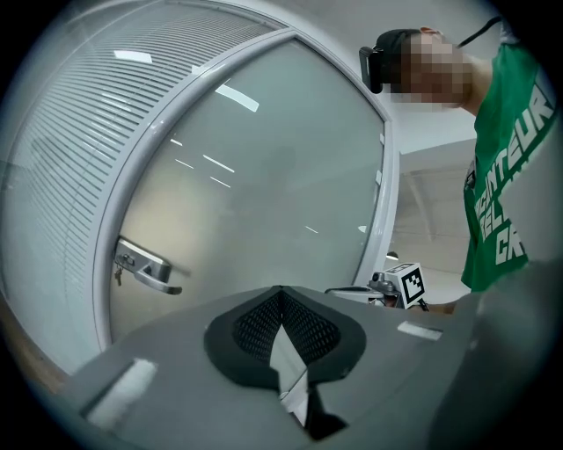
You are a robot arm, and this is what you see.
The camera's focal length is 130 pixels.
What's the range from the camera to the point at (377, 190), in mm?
Close to 625 mm.

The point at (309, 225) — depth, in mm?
Looks like 449 mm.

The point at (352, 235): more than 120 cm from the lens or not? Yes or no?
No

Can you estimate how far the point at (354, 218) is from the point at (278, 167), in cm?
About 39.3 cm apart.

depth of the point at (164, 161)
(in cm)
26.5 cm from the camera.

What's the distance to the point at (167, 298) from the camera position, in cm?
I'd say 27.4 cm.

